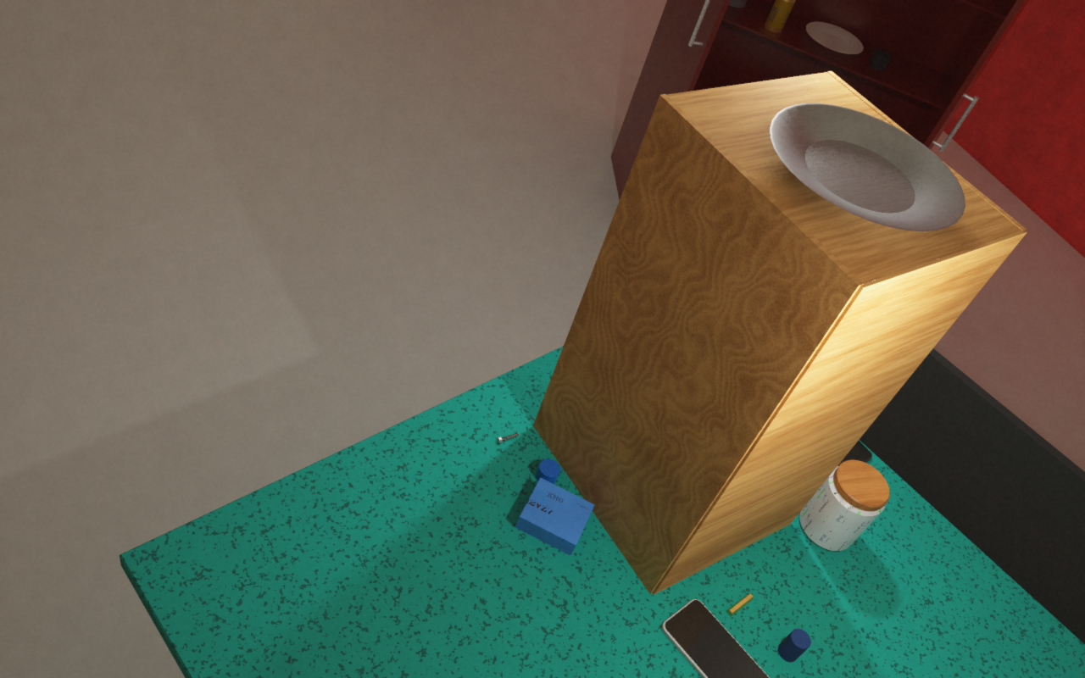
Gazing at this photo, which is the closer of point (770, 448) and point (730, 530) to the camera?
point (770, 448)

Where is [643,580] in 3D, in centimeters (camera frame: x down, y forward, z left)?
(32.8, 123.2, -13.8)

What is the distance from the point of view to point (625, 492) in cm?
121.6

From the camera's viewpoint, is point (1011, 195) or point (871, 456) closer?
point (871, 456)

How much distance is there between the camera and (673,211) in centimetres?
100.1

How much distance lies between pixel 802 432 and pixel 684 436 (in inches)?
5.34

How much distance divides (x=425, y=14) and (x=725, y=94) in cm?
274.0

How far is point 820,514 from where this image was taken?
132.3 centimetres

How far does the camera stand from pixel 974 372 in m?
2.795

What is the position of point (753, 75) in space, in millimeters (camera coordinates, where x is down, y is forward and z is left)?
(-883, 3027, -707)

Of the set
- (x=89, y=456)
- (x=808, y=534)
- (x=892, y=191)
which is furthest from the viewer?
(x=89, y=456)

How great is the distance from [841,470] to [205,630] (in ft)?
2.858

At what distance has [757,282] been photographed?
92.3 cm

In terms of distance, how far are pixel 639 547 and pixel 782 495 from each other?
205mm

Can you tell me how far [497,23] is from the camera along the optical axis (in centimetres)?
358.2

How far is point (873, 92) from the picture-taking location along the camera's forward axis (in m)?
2.933

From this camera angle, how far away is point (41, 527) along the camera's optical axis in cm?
174.8
